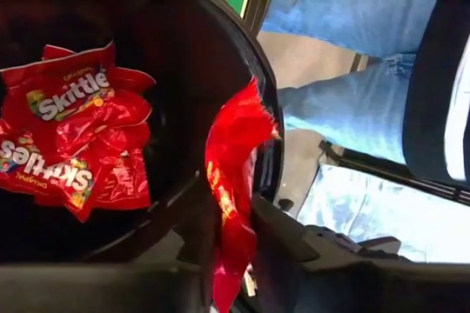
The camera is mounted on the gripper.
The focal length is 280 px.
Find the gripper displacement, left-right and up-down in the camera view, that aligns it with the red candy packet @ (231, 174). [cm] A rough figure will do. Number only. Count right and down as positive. [0, -2]
